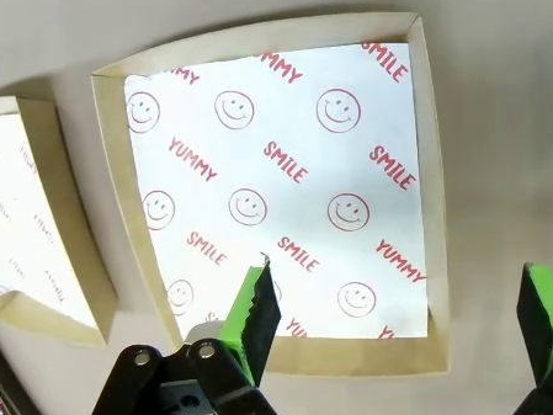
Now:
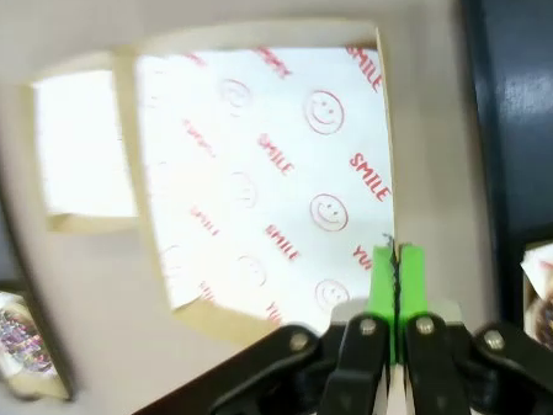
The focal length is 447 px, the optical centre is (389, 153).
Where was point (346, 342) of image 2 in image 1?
on the gripper
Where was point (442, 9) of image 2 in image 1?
out of view
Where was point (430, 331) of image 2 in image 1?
on the gripper
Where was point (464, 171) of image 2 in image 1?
out of view
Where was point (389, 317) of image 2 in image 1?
on the gripper
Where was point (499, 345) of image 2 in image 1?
on the gripper
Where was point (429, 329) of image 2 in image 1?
on the gripper
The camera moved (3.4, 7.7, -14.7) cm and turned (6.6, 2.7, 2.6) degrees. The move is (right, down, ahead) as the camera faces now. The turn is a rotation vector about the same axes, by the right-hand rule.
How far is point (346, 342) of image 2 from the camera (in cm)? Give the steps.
In image 1: it moves with the camera, so can't triangulate
Depth by eye ≈ 9.6 cm
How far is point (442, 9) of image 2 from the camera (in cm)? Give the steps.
In image 1: out of view, so can't triangulate
Depth by eye ≈ 31.0 cm
